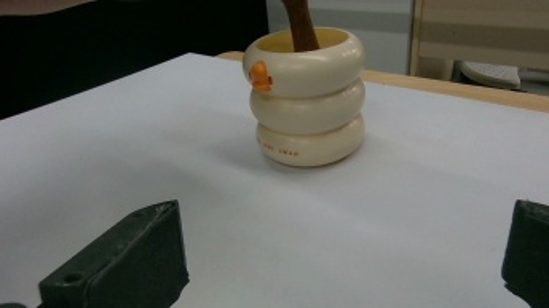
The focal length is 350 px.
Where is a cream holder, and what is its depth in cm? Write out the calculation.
Location: (307, 99)
Edges: (251, 97), (364, 97)
Span in pixels = 364 - 251 = 113 px
True span ≈ 9.6 cm
Distance from the camera = focal length × true span / span in pixels = 350 × 9.6 / 113 = 29.7 cm
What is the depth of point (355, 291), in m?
0.205
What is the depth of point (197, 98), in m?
0.471
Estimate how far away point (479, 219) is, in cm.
24.3
